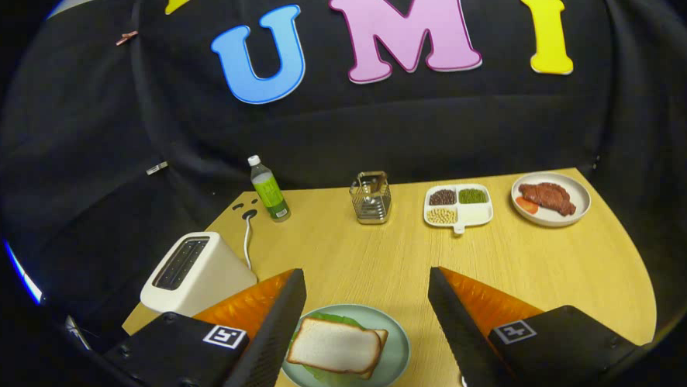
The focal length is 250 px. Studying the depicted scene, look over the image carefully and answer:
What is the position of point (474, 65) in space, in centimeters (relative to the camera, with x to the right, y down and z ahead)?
(31.5, -35.7, 48.7)

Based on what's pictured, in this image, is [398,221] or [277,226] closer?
[398,221]

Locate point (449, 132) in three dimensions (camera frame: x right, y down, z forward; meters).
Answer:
(0.280, -0.185, 0.616)

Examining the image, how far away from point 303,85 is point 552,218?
71.4cm

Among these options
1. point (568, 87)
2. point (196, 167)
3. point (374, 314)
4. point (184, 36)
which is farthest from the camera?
point (196, 167)

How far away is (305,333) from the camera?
32.9 cm

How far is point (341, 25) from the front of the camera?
50.7 centimetres

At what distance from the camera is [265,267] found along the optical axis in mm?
524

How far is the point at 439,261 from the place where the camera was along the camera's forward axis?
42.6 cm

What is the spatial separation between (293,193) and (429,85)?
0.551 m

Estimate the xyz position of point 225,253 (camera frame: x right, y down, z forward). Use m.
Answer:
(-0.207, 0.121, 0.400)

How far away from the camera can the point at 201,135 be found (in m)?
0.838

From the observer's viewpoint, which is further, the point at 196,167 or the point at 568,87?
the point at 196,167

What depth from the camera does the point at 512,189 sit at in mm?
474

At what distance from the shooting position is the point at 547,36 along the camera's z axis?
1.182ft

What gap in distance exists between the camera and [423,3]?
418 mm

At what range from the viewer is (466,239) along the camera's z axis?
445mm

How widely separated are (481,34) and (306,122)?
0.556 metres

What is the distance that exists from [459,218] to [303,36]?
644 mm

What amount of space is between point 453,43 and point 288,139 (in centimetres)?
56.7

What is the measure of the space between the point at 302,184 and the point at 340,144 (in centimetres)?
22.2

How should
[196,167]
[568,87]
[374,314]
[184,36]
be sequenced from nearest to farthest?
1. [374,314]
2. [568,87]
3. [184,36]
4. [196,167]

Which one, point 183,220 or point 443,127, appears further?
point 183,220
